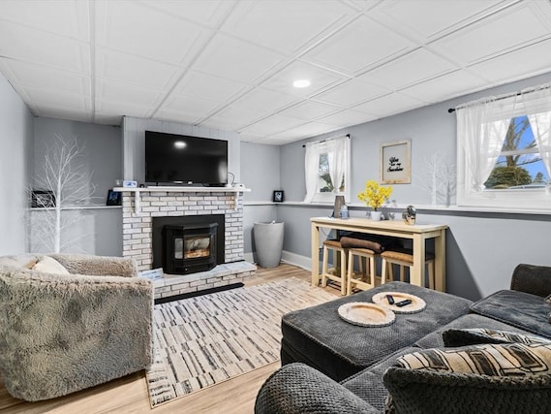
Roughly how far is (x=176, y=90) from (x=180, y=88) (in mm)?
77

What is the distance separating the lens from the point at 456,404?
0.51 m

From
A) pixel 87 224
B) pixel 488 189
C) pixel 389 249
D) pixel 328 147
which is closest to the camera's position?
pixel 488 189

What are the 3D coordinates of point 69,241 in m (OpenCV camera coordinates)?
(-2.62, 0.44, 3.83)

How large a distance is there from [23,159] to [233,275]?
2.67 meters

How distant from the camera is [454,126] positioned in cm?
298

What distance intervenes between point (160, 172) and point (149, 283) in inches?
86.6

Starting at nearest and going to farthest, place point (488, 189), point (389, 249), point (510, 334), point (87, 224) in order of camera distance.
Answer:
1. point (510, 334)
2. point (488, 189)
3. point (389, 249)
4. point (87, 224)

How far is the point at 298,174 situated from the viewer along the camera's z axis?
5.30m

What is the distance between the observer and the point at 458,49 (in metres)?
1.99

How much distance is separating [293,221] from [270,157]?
134 cm

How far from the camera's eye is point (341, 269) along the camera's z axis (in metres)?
3.80

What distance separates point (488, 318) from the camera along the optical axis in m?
1.71

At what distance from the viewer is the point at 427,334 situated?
4.97 ft

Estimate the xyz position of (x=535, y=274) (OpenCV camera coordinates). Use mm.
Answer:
(1949, 508, 2116)

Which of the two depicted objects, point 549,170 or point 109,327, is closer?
point 109,327

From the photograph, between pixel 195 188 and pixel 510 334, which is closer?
pixel 510 334

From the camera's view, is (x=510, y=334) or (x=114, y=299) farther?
(x=114, y=299)

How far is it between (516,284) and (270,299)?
2398 mm

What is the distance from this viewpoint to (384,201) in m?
3.68

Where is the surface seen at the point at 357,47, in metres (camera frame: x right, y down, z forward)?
(0.57, -1.09, 1.98)

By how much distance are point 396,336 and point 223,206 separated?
11.2 ft

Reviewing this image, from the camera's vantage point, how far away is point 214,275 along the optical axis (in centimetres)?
387
